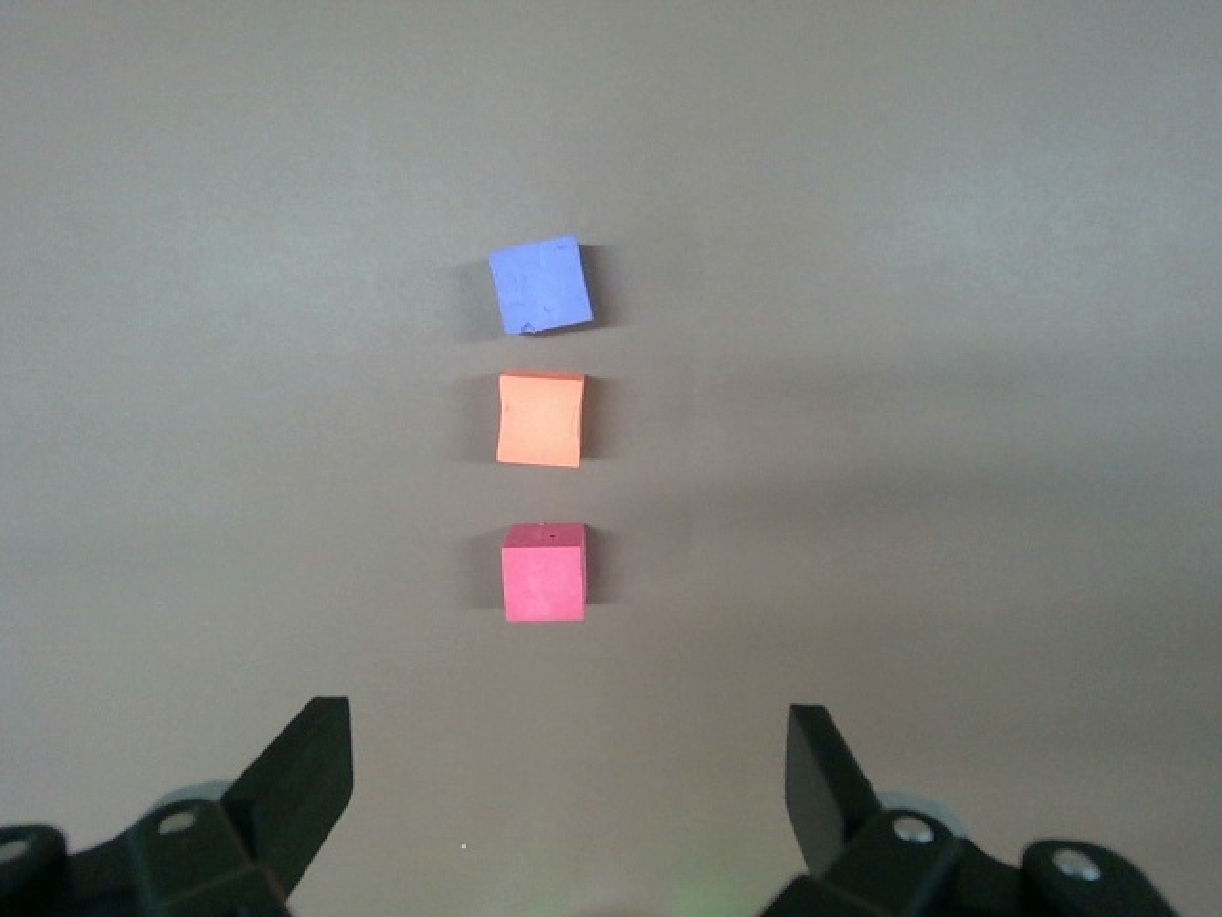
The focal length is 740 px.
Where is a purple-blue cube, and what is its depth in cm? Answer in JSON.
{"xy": [543, 285], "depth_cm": 51.6}
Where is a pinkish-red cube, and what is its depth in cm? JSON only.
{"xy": [545, 574], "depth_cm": 55.7}
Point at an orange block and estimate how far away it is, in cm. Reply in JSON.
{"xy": [543, 419], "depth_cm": 54.4}
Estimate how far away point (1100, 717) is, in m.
0.65
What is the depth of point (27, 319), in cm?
57.1
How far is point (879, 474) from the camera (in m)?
0.60
